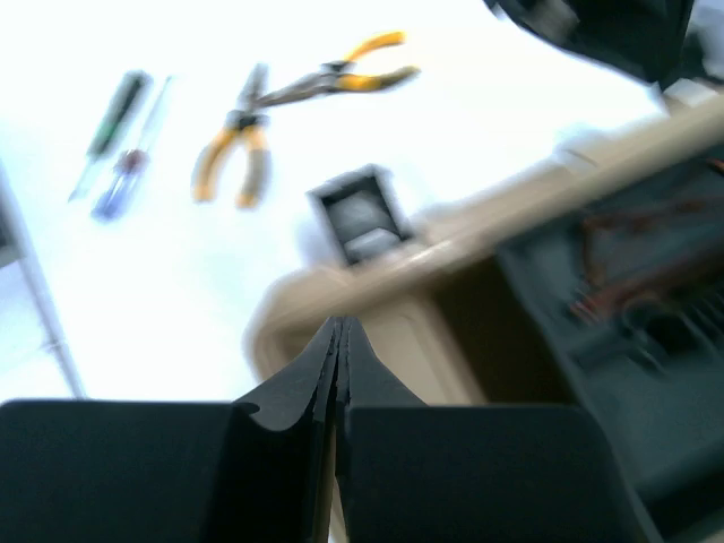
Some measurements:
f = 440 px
(1) If a vertical crop line were drawn between the pliers at [243, 119] and the green screwdriver at [113, 119], which side, left or right, should you keep to retain the green screwdriver at [113, 119]?
Solution: left
(2) For someone facing the camera, would it be right to tell them the green screwdriver at [113, 119] is on their left compared to the pliers at [243, 119]?
Solution: no
